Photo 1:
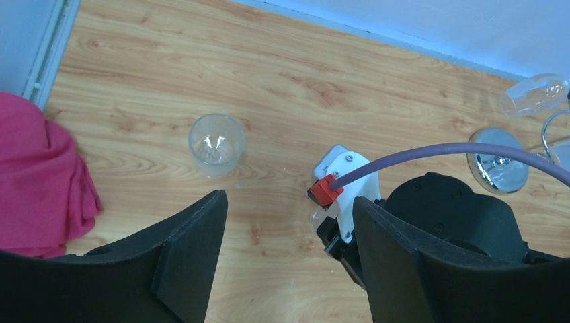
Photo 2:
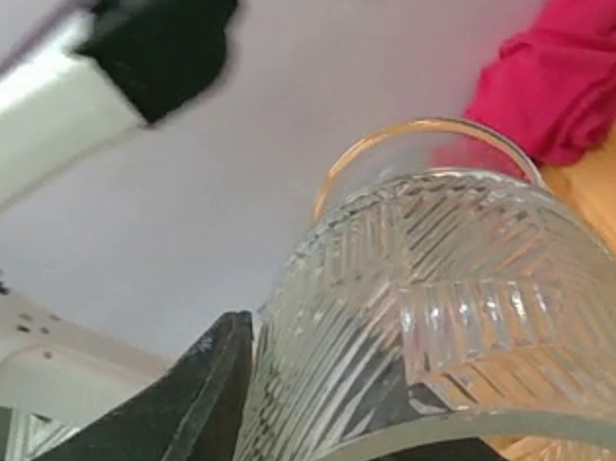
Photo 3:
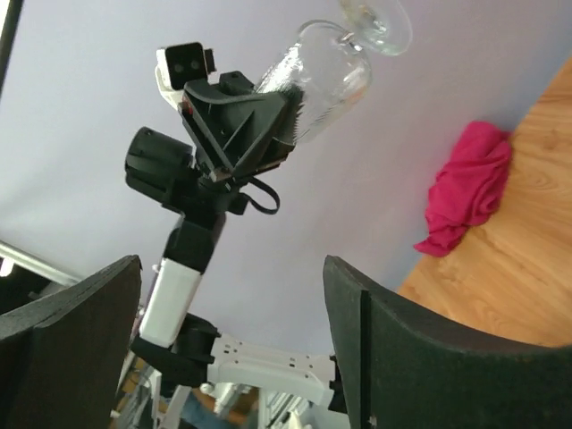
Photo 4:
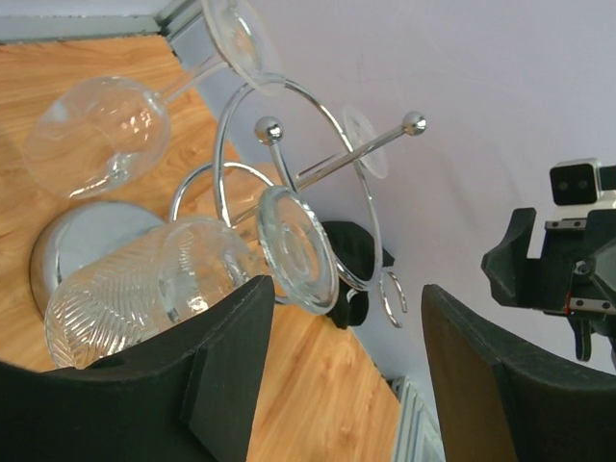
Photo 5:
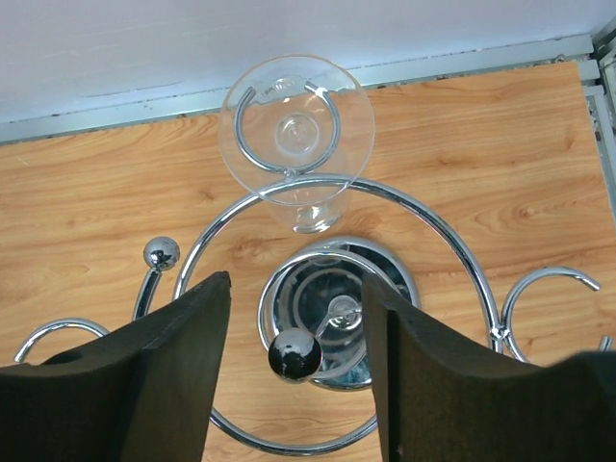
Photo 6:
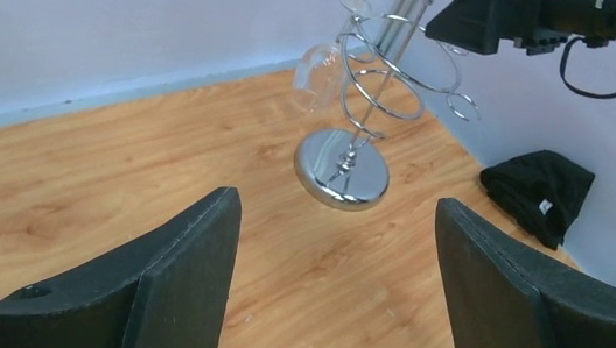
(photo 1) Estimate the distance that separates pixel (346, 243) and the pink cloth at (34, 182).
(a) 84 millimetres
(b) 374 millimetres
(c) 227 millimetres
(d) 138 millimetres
b
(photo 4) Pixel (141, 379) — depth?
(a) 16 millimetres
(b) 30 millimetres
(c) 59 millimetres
c
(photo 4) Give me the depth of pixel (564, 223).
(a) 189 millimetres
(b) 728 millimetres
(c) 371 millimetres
c
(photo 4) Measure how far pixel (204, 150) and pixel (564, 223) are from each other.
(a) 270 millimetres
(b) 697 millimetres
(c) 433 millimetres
c
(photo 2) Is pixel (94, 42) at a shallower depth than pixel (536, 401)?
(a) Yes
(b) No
b
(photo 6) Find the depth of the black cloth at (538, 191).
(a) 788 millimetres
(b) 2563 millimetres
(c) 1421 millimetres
a
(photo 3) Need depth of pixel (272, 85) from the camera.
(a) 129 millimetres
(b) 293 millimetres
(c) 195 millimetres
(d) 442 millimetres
b
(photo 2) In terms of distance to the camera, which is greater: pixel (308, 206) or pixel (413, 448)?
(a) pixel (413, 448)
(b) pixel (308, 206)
b
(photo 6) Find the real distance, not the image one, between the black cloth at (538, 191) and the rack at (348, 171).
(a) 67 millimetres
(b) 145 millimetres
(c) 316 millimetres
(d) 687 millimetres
c
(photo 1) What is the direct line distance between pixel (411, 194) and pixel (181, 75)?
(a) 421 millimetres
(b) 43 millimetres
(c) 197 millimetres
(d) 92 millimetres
a
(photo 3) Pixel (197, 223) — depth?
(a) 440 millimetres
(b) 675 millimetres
a
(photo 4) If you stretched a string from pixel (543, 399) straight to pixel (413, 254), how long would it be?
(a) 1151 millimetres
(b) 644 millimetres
b
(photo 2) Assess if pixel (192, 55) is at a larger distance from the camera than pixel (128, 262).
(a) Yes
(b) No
b
